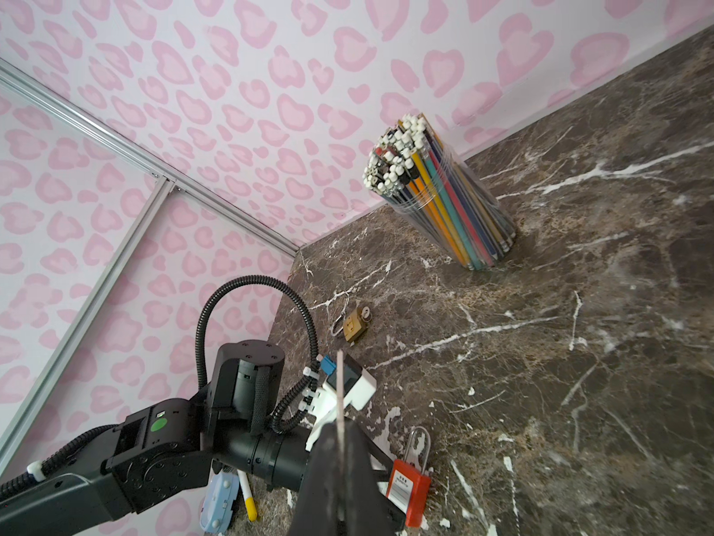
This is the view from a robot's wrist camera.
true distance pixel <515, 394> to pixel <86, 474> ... 39.4 centimetres
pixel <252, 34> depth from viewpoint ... 45.8 centimetres
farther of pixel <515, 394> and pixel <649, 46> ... Pixel <649, 46>
